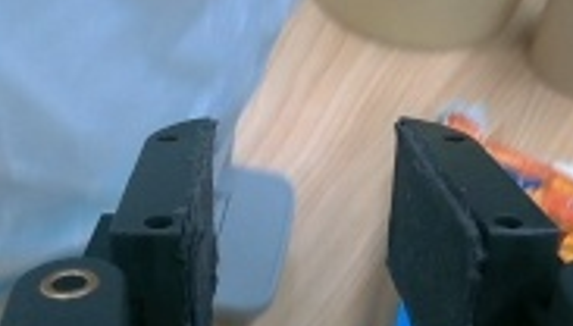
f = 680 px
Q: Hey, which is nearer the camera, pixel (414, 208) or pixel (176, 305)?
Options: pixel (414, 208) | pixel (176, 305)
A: pixel (176, 305)
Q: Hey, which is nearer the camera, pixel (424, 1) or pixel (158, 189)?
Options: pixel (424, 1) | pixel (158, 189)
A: pixel (158, 189)
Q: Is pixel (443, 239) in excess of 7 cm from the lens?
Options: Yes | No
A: Yes
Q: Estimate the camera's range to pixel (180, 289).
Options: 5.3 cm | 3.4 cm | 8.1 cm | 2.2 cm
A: 8.1 cm
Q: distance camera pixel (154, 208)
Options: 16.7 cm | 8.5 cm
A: 8.5 cm
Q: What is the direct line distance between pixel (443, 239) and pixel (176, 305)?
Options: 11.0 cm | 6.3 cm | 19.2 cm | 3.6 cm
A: 3.6 cm
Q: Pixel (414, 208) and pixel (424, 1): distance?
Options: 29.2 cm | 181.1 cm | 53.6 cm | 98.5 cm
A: 29.2 cm
